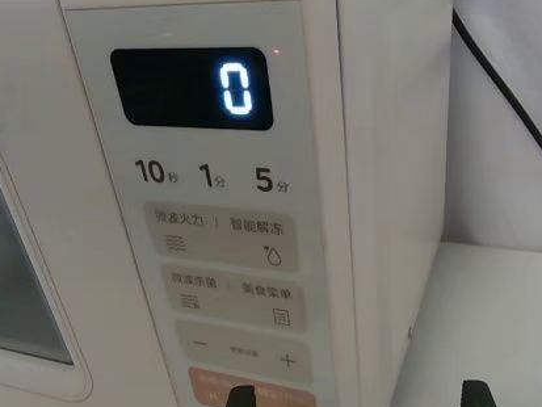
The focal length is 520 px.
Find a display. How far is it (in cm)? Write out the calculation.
Pixel: (193, 87)
Opposite edges: (191, 47), (191, 128)
Size in pixels = 128 - 47 = 81 px
Physical size ≈ 2.4 cm
Distance from the camera = focal length * physical size / size in pixels = 520 * 2.4 / 81 = 15.4 cm
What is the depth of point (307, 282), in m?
0.178
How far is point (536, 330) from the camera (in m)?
0.379
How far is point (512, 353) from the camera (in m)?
0.359
